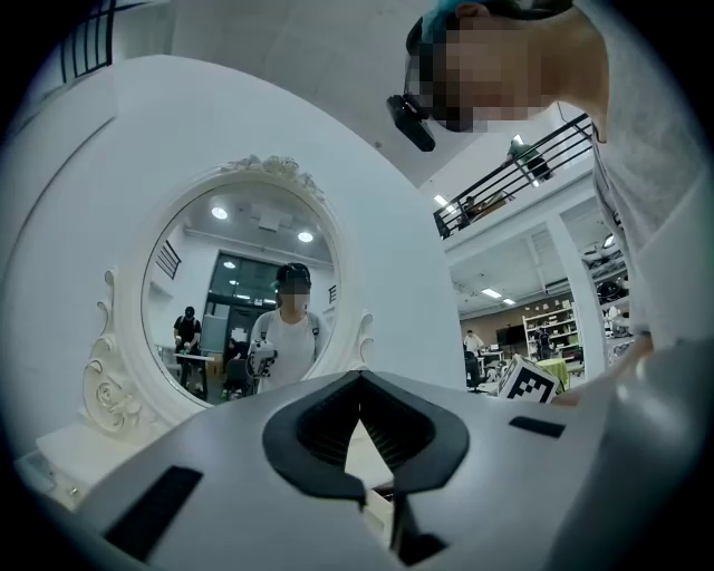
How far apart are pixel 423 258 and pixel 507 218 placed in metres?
2.541

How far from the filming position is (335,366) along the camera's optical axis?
0.336m

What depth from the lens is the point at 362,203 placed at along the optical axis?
0.615 meters

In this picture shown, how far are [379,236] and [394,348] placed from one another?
1.286ft

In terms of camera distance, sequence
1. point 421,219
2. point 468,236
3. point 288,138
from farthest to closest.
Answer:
point 468,236
point 421,219
point 288,138

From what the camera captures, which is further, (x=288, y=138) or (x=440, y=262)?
(x=440, y=262)

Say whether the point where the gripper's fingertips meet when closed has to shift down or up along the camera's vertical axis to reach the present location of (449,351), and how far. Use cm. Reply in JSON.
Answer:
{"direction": "down", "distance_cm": 23.9}

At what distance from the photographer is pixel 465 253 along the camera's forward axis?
8.317 feet

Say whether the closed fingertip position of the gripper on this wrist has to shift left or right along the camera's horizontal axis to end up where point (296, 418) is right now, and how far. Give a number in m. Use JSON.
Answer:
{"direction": "left", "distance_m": 0.031}

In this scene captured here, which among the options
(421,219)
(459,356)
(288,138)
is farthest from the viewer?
(421,219)

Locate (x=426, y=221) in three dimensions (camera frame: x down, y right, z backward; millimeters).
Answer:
(-409, 444, -981)

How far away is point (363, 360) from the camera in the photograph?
0.388 meters

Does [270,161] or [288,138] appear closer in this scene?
[270,161]

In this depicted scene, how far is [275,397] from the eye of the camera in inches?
2.61

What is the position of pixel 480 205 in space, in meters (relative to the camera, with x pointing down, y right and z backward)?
(-1.572, 2.418, -2.674)

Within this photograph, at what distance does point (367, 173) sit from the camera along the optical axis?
740 millimetres

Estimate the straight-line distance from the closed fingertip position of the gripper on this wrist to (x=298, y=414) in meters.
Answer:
0.063

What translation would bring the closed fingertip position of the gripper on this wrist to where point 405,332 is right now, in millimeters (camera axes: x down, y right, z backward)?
(100, 152, -416)

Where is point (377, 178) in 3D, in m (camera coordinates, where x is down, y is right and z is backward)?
(-0.552, 0.109, -0.777)

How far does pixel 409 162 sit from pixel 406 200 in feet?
12.128

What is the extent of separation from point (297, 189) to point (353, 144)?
25.26 inches

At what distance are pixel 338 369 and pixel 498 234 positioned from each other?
305.7cm

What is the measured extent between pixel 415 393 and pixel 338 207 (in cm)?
55.6

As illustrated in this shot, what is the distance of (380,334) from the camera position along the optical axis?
1.519 feet

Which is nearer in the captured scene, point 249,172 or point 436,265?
point 249,172

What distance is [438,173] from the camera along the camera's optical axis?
3.379 metres

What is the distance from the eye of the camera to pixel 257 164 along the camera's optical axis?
369mm
